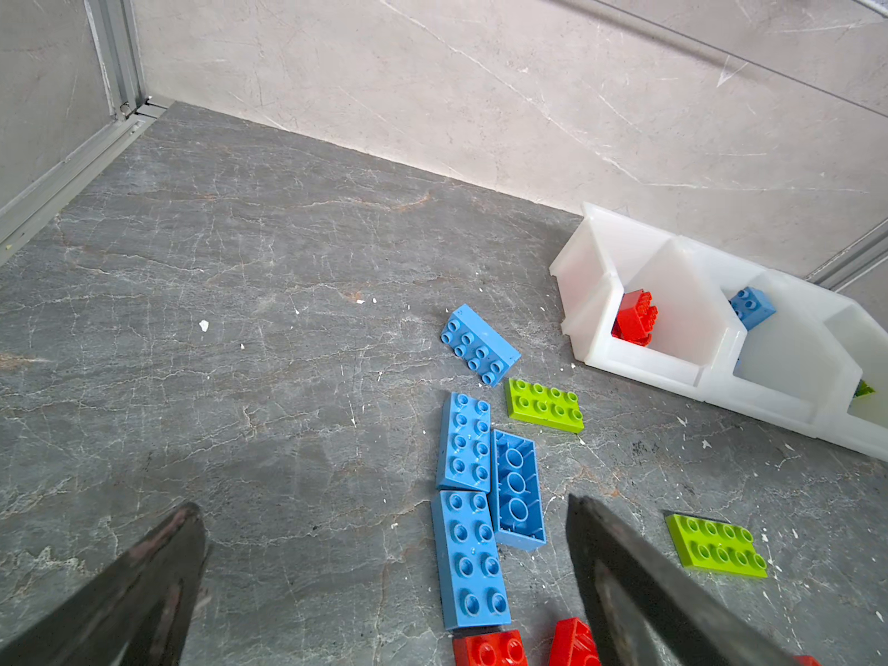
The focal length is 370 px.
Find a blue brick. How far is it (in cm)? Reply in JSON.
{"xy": [467, 551], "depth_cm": 21.8}
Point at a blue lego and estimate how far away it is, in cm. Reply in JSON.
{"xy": [474, 341], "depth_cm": 31.5}
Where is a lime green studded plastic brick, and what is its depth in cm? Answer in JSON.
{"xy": [715, 546], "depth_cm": 27.0}
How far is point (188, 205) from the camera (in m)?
0.364
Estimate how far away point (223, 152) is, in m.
0.435
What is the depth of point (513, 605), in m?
0.223
